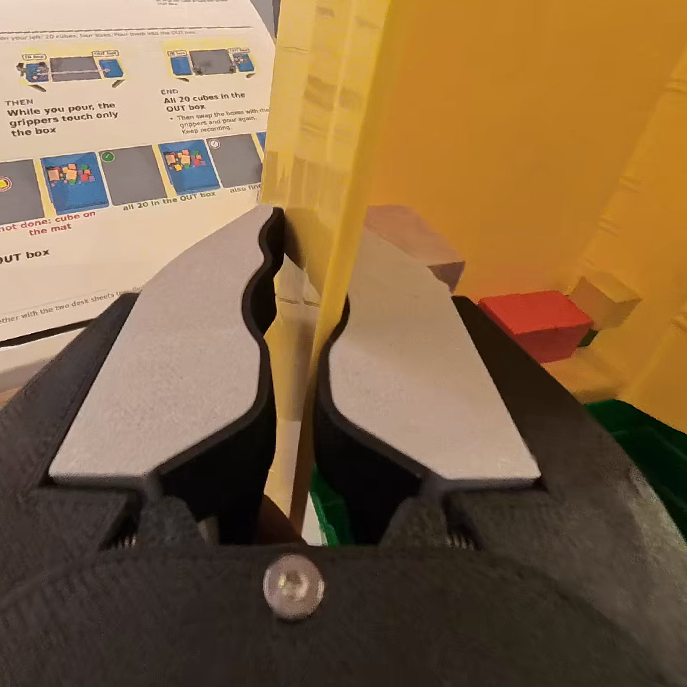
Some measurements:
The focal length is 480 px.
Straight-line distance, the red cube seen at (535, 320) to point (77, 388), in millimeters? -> roughly 196 millimetres
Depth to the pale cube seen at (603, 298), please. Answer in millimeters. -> roughly 242 millimetres
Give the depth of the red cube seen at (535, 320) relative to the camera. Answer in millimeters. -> roughly 224 millimetres
